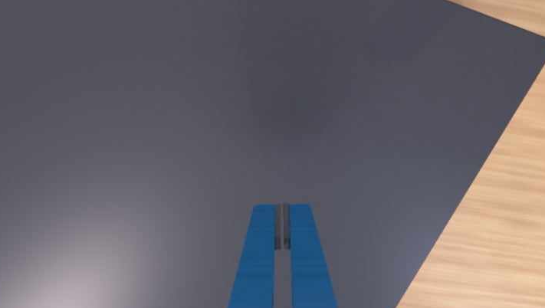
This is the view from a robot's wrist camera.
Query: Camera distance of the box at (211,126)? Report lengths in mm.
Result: 135mm
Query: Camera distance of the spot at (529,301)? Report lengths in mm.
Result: 250mm
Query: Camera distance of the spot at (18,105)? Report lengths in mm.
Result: 135mm
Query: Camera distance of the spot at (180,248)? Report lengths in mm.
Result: 161mm
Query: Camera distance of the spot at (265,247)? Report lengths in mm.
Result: 88mm
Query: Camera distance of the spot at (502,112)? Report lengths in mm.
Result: 126mm
